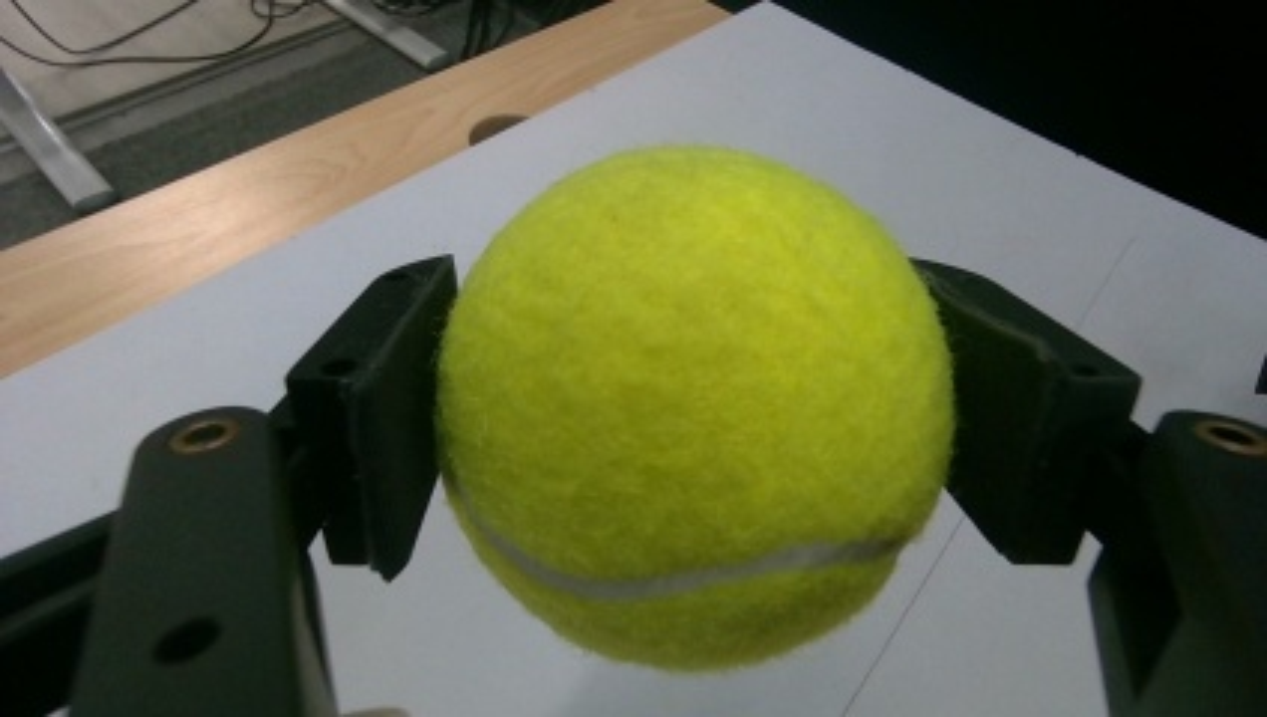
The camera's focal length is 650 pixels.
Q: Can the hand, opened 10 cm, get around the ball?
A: Yep
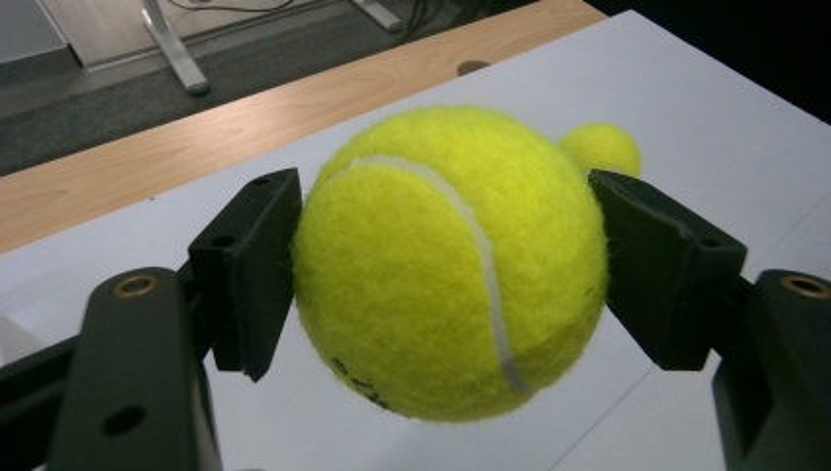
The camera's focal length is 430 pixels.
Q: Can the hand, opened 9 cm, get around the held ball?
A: Yep
